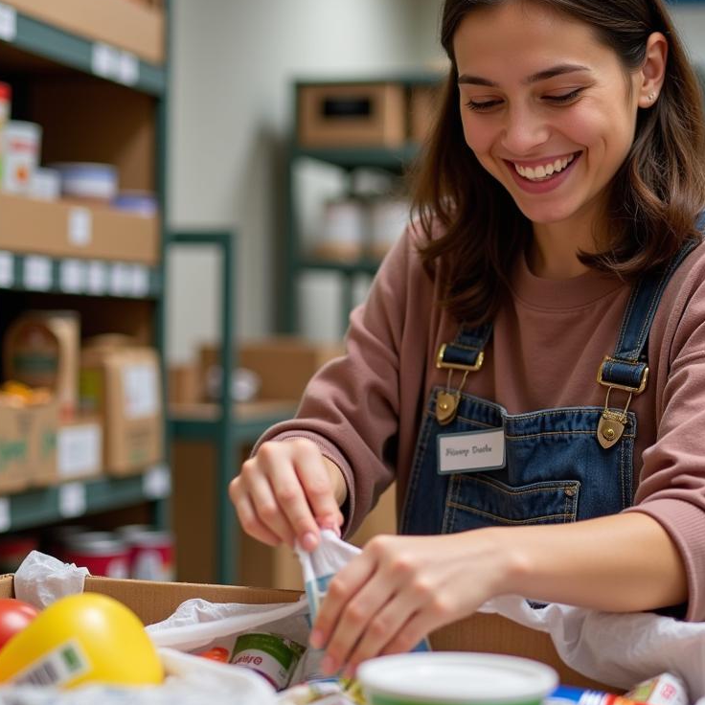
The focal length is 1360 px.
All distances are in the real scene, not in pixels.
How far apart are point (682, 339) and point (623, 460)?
5.4 inches

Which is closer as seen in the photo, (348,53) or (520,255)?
(520,255)

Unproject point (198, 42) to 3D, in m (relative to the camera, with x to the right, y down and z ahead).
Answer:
(-0.60, -1.21, 5.32)

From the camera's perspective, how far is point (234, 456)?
3825mm

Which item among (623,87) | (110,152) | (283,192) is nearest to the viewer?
(623,87)

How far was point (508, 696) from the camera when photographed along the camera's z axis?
762mm

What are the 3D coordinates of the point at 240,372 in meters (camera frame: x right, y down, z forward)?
(-0.37, 0.07, 4.54)

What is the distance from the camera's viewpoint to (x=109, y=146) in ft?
11.8

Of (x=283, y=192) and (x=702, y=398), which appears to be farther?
(x=283, y=192)

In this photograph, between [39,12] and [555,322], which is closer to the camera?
[555,322]

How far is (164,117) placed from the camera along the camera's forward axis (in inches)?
140

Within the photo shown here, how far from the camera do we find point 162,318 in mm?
3547

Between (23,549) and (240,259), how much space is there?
2.78 m

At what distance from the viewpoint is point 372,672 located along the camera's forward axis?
2.67 ft

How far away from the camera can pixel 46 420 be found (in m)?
2.97

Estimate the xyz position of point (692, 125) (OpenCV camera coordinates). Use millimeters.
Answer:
(390, -260, 1548)

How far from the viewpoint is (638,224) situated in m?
1.43

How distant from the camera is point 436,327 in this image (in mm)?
1604

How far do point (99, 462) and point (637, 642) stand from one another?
7.63 feet

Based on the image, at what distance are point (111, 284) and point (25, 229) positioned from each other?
0.38 meters

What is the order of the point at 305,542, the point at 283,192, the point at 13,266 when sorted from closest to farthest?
the point at 305,542 < the point at 13,266 < the point at 283,192

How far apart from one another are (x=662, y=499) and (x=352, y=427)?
0.49 m

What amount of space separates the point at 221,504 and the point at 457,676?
3085mm
